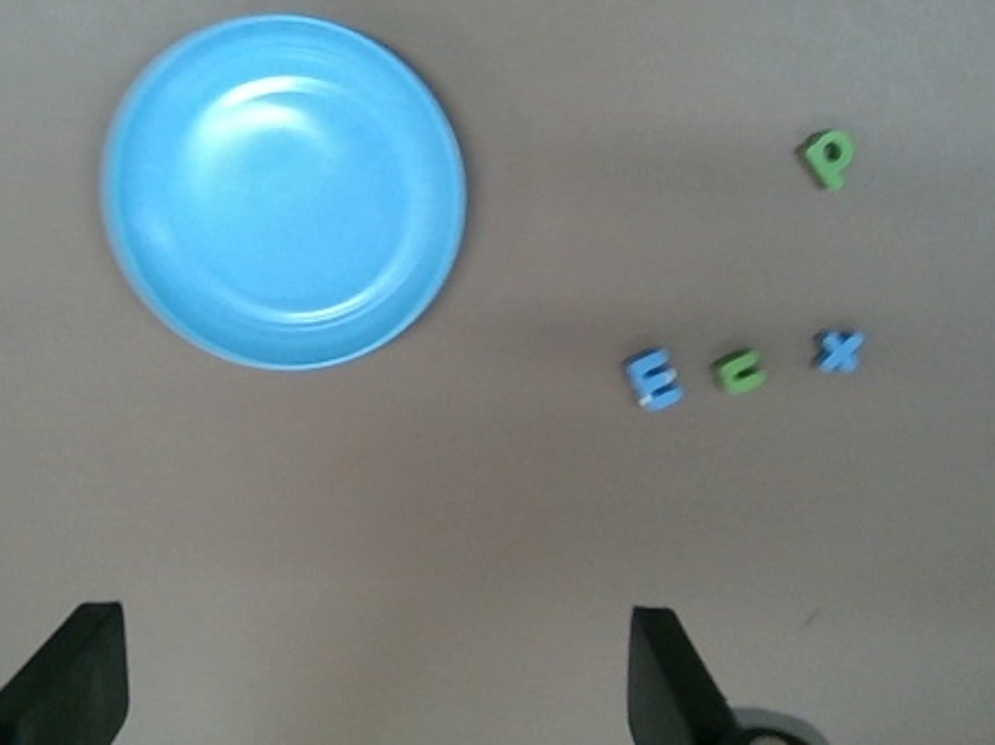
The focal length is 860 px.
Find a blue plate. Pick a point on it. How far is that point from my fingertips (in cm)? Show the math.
Where the fingertips would meet: at (376, 654), depth ≈ 16.4 cm
Blue plate: at (287, 199), depth ≈ 50.1 cm
Ahead = object depth - fingertip depth = 50.1 - 16.4 = 33.7 cm
Right of the fingertips ≈ -7.3 cm
Down from the fingertips ≈ -13.9 cm
Total distance = sqrt(ahead^2 + right^2 + down^2) = sqrt(33.7^2 + (-7.3)^2 + (-13.9)^2) = 37.2 cm
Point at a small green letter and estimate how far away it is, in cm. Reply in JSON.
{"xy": [828, 155], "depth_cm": 50.7}
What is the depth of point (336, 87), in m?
0.483
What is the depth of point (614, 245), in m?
0.518
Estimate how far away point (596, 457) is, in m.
0.558
